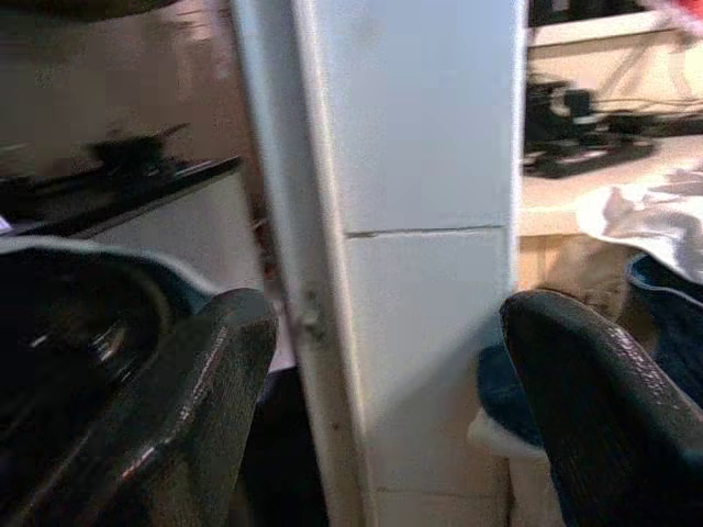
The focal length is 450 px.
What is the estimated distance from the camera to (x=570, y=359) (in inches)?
2.94

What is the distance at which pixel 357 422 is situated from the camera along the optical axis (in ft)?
1.41

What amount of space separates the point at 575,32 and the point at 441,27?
2.419 feet

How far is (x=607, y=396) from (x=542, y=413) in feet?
0.07

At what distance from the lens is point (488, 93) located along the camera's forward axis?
0.990 ft

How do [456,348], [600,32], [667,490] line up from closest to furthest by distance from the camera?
[667,490]
[456,348]
[600,32]

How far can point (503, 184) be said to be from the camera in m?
0.33

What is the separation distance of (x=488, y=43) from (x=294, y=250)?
0.20 meters

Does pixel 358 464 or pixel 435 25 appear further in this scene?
pixel 358 464

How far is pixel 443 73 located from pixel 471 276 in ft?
0.51

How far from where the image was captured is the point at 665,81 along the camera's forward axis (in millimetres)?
865

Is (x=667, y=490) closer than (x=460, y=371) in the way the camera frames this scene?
Yes

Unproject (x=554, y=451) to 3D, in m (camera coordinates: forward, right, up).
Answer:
(0.079, 0.035, -0.033)

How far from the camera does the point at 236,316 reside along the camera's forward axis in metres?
0.08

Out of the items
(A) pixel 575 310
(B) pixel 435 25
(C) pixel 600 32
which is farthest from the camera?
(C) pixel 600 32

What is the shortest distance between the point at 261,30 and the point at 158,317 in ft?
0.64

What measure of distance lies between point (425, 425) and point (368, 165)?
255 millimetres

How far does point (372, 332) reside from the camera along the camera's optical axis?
393 millimetres

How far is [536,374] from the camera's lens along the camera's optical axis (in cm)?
8.6

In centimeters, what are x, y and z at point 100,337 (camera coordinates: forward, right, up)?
(27.1, -15.6, -4.4)

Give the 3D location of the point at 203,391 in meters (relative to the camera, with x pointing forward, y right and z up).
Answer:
(0.064, -0.022, -0.018)

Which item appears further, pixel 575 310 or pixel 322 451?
pixel 322 451

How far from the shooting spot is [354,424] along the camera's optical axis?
428 millimetres
